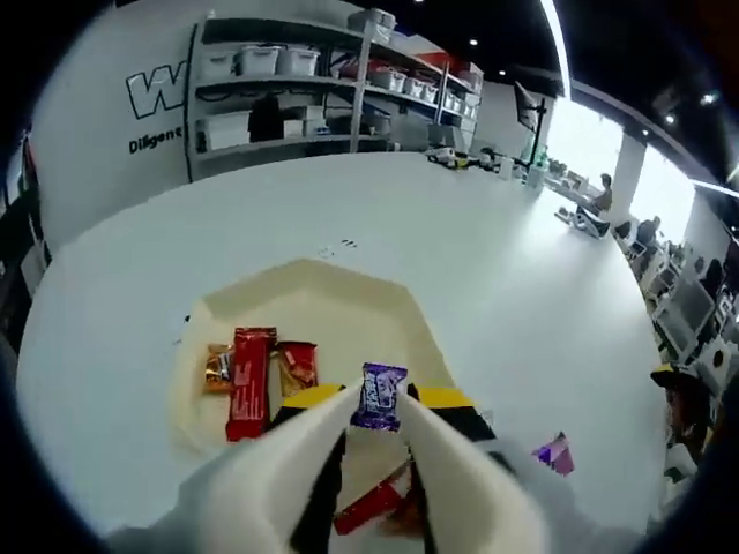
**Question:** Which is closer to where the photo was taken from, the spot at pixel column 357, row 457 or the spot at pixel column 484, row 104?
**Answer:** The spot at pixel column 357, row 457 is nearer.

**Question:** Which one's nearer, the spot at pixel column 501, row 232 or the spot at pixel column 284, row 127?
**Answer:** The nearer one is the spot at pixel column 501, row 232.

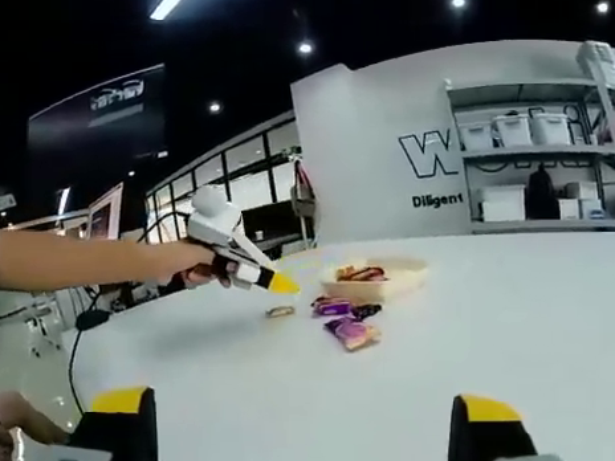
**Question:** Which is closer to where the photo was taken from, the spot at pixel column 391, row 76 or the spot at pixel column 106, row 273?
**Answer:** The spot at pixel column 106, row 273 is nearer.

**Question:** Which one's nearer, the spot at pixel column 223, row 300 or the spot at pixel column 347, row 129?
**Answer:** The nearer one is the spot at pixel column 223, row 300.

